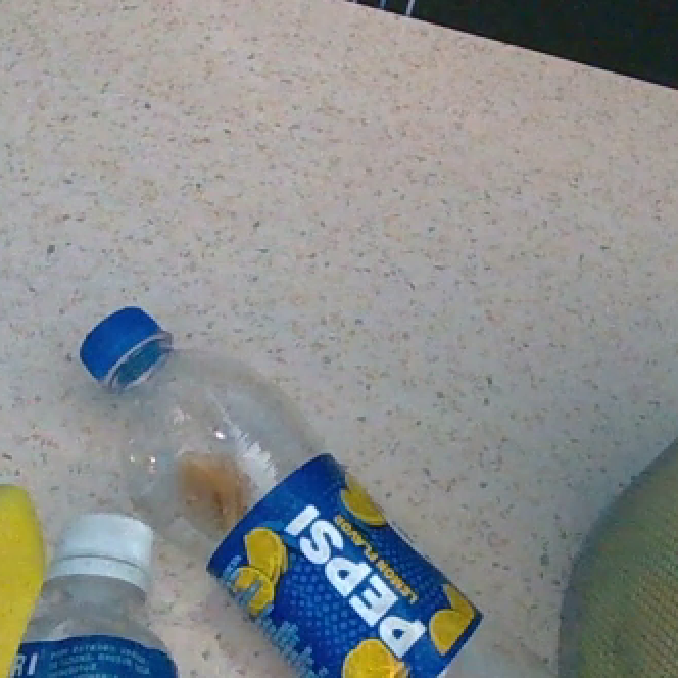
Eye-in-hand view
**Question:** To bring the white-capped bottle seen at [94, 668] to the blue-labelled bottle seen at [229, 474], is the motion to the right or to the left in the image?
**Answer:** right

**Question:** Looking from the blue-labelled bottle seen at [229, 474] in the image, is the white-capped bottle seen at [94, 668] up or down?
**Answer:** down

**Question:** After the gripper moves 280 mm in its pointing direction, are the fingertips beyond the point level with the blue-labelled bottle seen at [229, 474]? Reply YES or NO.
**Answer:** YES

